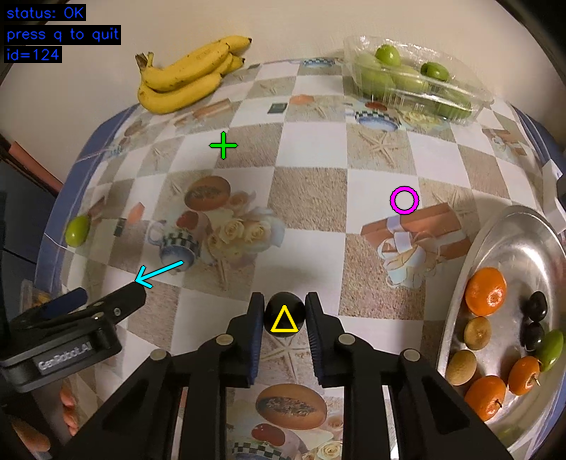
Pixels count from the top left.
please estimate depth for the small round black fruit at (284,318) Approx. 11.1 cm
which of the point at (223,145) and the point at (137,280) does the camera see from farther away The point at (223,145)
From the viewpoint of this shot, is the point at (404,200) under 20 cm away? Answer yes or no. Yes
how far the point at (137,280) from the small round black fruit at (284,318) Approx. 17.2 cm
